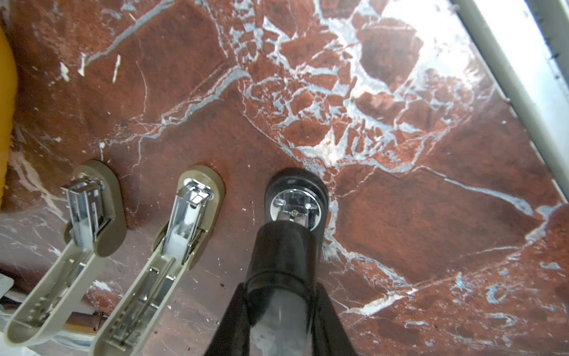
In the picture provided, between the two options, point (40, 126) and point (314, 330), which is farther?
point (40, 126)

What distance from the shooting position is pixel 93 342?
0.11 meters

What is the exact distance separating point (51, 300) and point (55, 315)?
1.0 centimetres

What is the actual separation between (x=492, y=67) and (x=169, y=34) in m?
0.14

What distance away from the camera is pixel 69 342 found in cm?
23.3

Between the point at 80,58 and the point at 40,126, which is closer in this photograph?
the point at 80,58

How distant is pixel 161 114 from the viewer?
11.7 cm

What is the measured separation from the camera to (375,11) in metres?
0.08

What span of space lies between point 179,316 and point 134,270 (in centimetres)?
6.7

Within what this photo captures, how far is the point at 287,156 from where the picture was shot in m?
0.11

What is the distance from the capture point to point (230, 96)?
0.10 metres

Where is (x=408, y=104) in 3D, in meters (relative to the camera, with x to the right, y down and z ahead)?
(0.054, -0.030, 0.091)

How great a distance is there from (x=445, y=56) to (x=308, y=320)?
104 millimetres

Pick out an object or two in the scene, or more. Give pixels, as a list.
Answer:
- black stapler (295, 209)

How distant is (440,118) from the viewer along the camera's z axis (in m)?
0.09

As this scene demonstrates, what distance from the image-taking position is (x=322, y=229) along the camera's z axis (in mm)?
117

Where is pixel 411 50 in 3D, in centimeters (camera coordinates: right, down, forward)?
(5.0, -4.7, 8.3)
